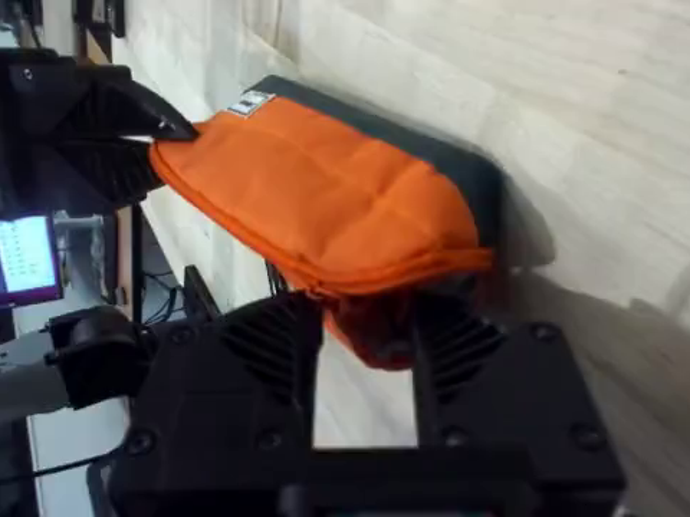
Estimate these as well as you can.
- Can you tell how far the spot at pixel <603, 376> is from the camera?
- About 18.6 centimetres.
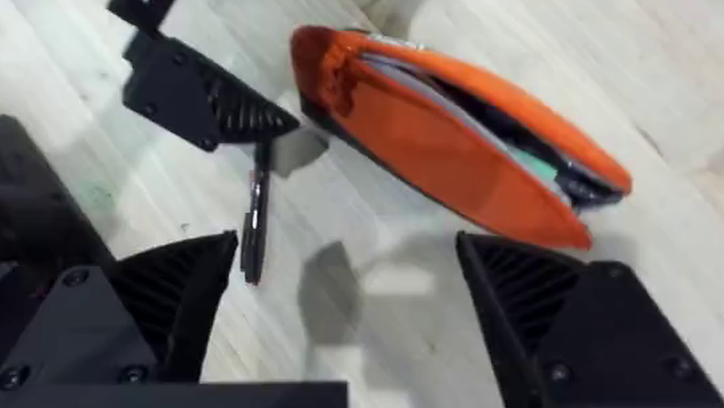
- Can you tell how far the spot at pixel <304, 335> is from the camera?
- About 38.1 centimetres.
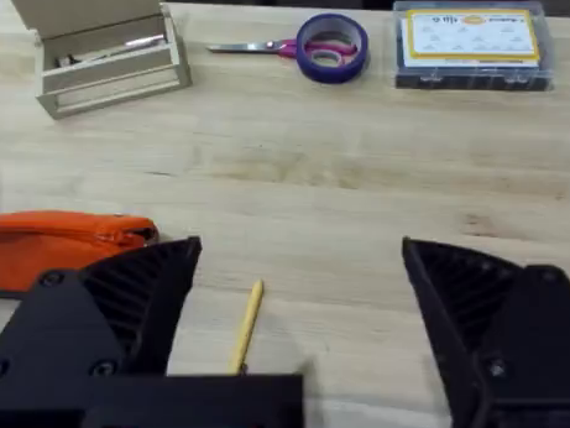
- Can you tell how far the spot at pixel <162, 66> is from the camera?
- About 60.1 centimetres.
